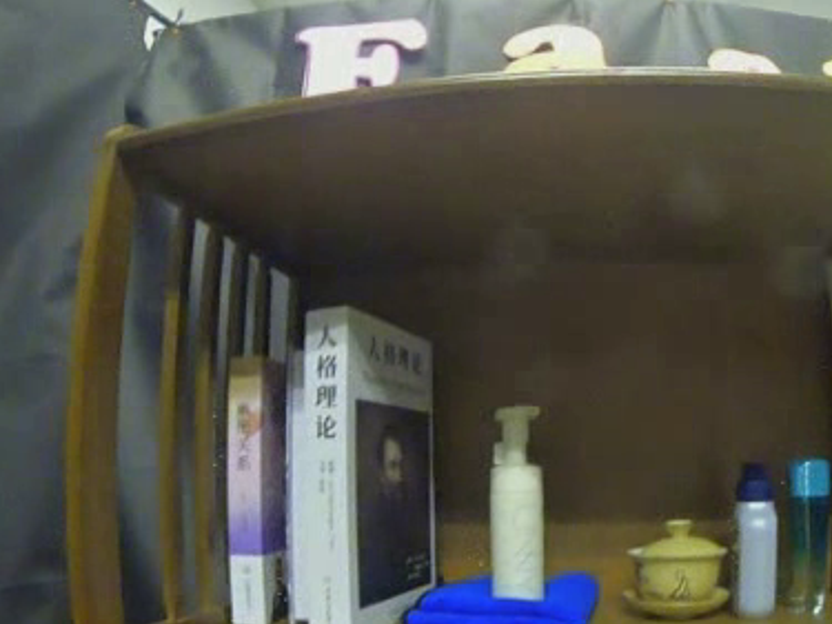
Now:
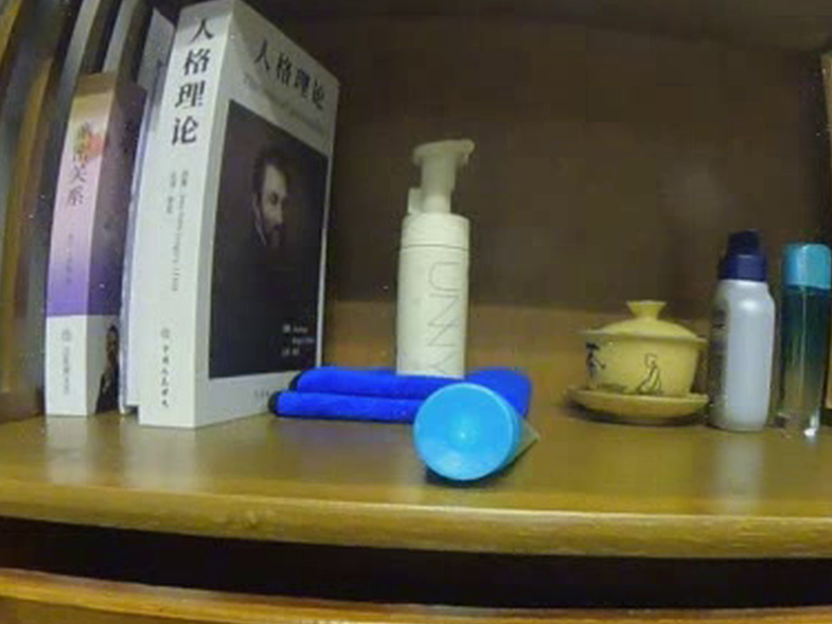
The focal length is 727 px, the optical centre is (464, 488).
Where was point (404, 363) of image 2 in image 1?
[498, 585]
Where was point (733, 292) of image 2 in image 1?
[745, 512]
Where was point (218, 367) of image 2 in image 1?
[365, 600]
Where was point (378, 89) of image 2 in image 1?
[461, 330]
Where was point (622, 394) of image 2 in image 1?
[660, 600]
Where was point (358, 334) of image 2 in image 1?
[461, 550]
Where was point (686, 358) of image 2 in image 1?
[709, 569]
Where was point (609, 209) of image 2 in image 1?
[653, 428]
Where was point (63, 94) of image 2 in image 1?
[217, 373]
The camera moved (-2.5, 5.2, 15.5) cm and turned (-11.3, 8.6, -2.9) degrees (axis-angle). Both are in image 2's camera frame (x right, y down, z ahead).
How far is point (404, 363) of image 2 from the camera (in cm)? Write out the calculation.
Match in image 1: (498, 585)
Lens distortion: too large to triangulate
Depth ≈ 42.7 cm
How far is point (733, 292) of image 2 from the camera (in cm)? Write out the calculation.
Match in image 1: (745, 512)
Lens distortion: too large to triangulate
Depth ≈ 40.1 cm
